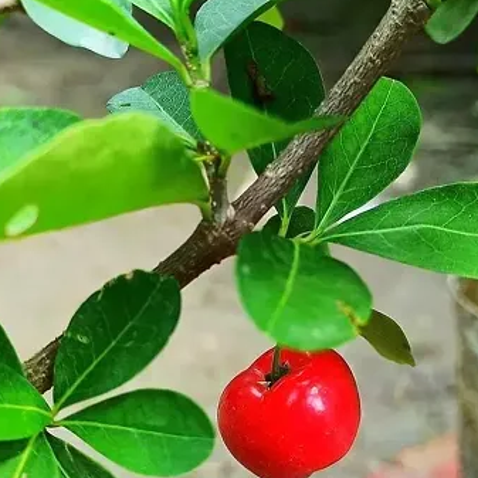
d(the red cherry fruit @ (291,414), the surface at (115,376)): 2.9 centimetres
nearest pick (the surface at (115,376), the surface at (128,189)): the surface at (128,189)
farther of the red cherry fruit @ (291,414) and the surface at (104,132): the red cherry fruit @ (291,414)
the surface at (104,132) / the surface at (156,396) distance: 4.5 centimetres
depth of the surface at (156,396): 19.0 centimetres
